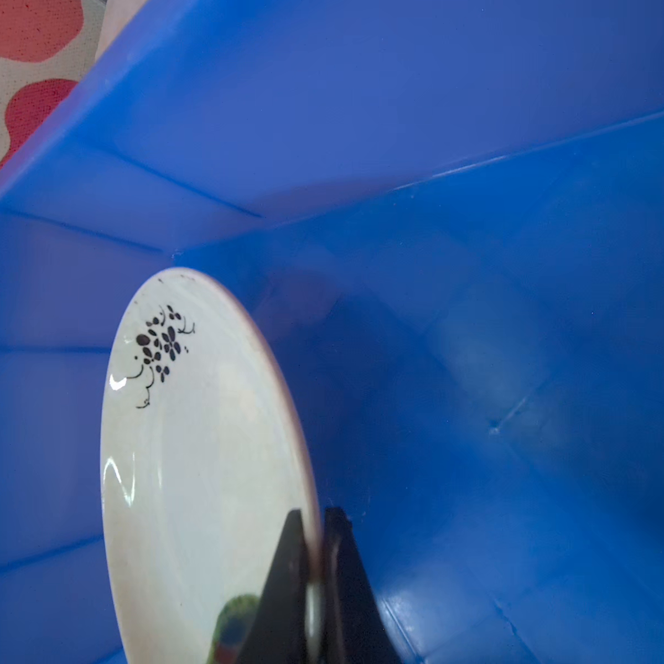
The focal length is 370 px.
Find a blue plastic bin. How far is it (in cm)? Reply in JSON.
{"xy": [549, 328], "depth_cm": 11.1}
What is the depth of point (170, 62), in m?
0.090
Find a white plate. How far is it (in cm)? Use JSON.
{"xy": [206, 468], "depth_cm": 14.7}
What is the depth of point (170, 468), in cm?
16.9
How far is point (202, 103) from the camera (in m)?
0.103
